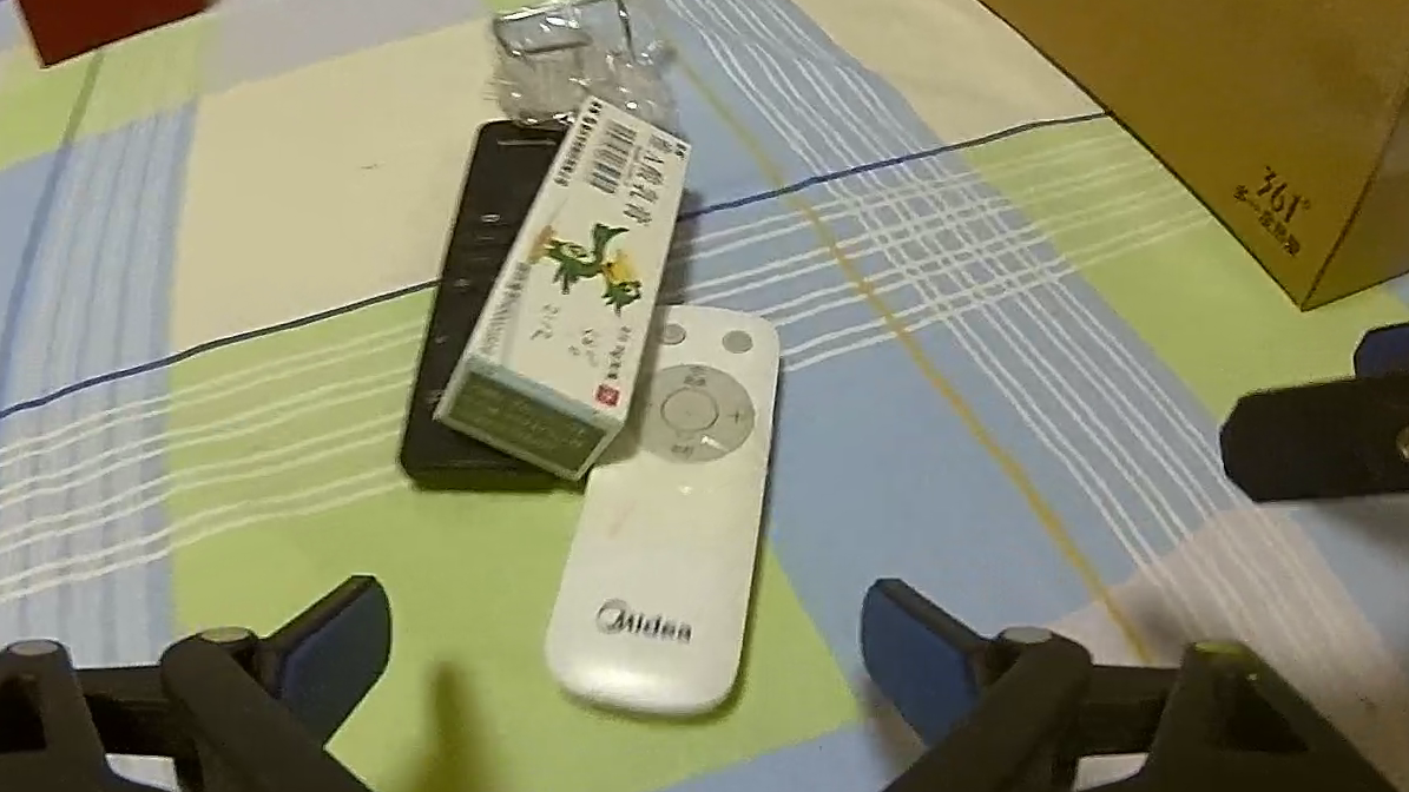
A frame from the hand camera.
For the white remote at [645, 632], the width is 40 mm.
Of the black remote at [514, 158] and the white remote at [645, 632], nearest the camera position is the white remote.
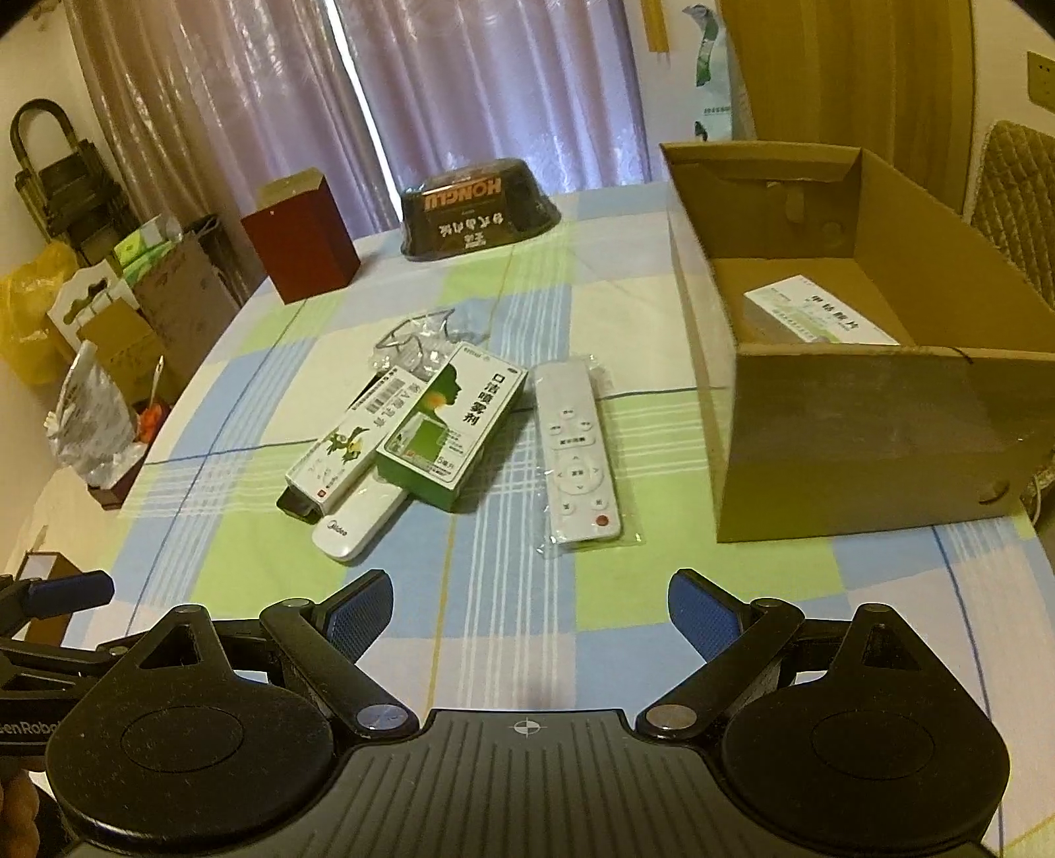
Of the cardboard box at [825, 439] and the white remote at [580, 490], nearest the camera position is the cardboard box.
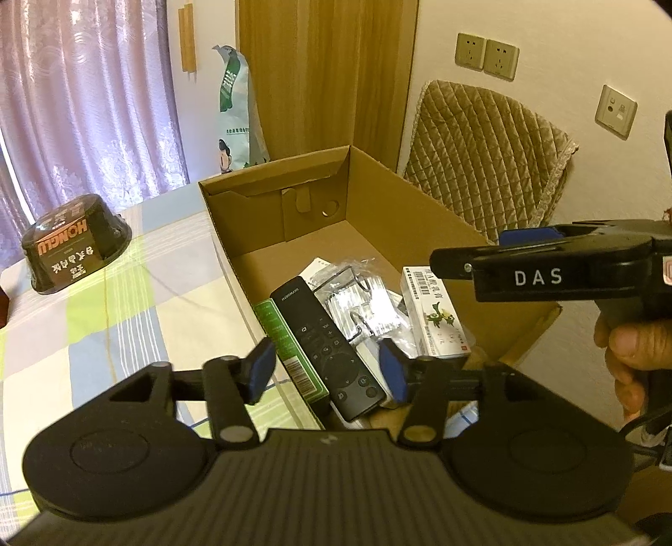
Of the green packet at [299, 368] and the cardboard box at [334, 205], nearest the camera position is the green packet.
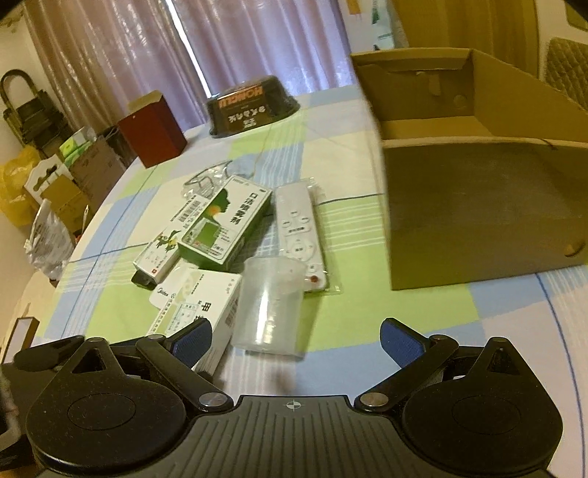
Of the cardboard box at [482, 181] and the plastic cup at [272, 282], nearest the camera position is the cardboard box.
